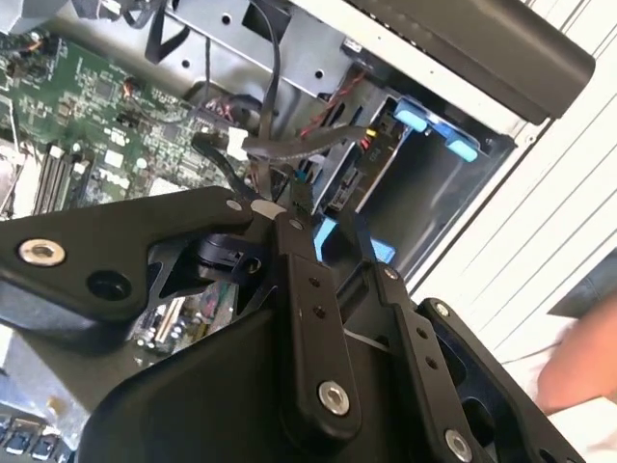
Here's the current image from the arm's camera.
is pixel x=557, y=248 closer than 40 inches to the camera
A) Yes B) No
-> A) Yes
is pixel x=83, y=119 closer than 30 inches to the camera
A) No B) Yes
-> B) Yes
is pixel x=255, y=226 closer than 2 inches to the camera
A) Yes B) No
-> B) No
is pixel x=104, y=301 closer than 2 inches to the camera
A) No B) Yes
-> A) No
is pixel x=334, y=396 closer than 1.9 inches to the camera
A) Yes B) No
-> B) No
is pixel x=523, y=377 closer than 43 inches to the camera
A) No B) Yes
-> B) Yes
